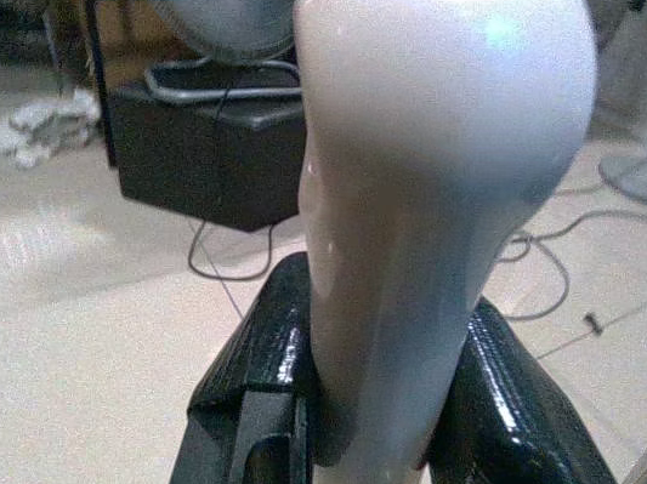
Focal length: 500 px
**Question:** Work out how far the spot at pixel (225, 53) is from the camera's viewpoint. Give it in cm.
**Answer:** 107.0 cm.

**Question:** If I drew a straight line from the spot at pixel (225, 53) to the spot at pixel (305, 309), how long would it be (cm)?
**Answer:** 110.7 cm.

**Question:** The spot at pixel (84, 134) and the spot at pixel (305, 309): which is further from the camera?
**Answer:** The spot at pixel (84, 134).

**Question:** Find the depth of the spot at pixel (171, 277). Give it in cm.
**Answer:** 104.9 cm.

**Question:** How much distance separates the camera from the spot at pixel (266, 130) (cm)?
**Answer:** 106.2 cm.

